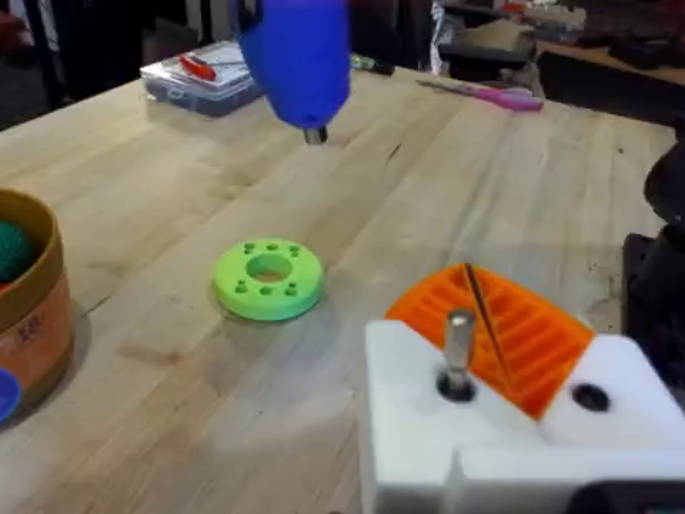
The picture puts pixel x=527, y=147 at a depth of 71.5 centimetres.
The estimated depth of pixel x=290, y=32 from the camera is 19.9 centimetres.
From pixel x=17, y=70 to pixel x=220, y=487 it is 356.4 centimetres.
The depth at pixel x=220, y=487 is 29.3 centimetres.
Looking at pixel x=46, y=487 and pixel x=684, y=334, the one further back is pixel x=684, y=334.
